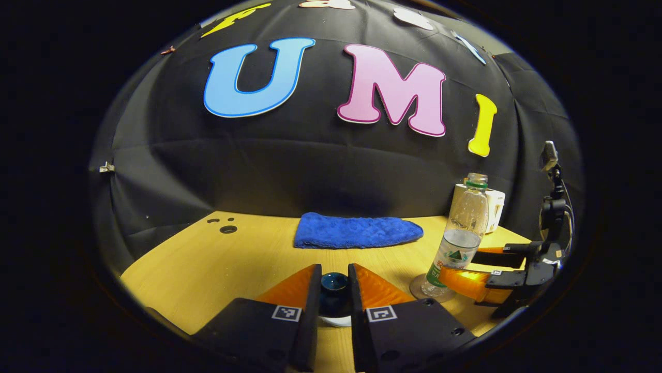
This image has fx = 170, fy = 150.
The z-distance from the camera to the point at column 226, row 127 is 34.6 centimeters.
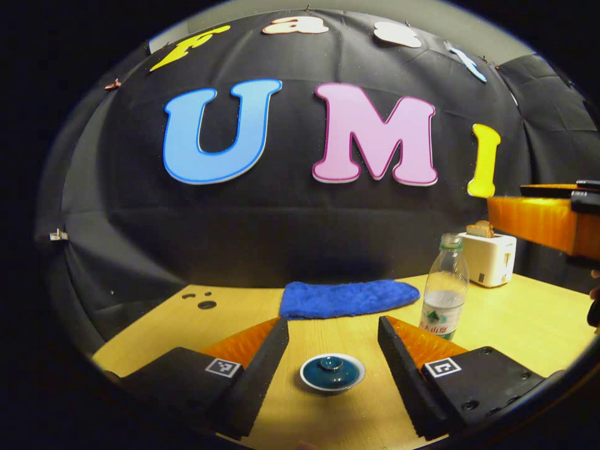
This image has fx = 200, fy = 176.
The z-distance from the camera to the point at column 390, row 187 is 45.9 centimeters.
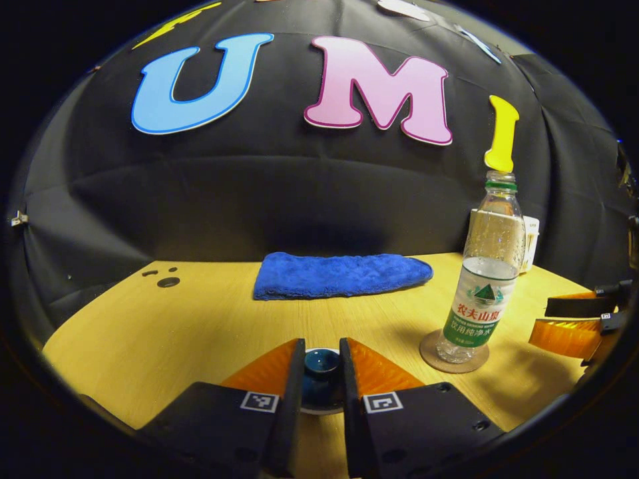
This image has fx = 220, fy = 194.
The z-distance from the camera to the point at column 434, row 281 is 38.5 centimeters.
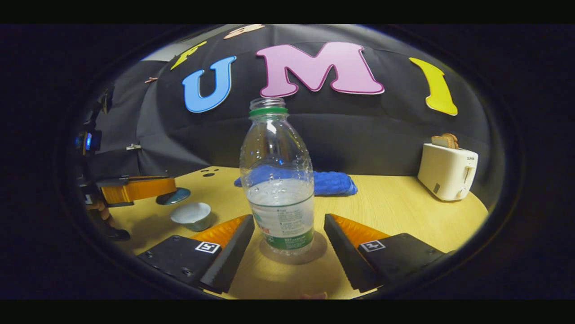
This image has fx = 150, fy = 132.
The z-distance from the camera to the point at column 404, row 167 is 42.5 centimeters.
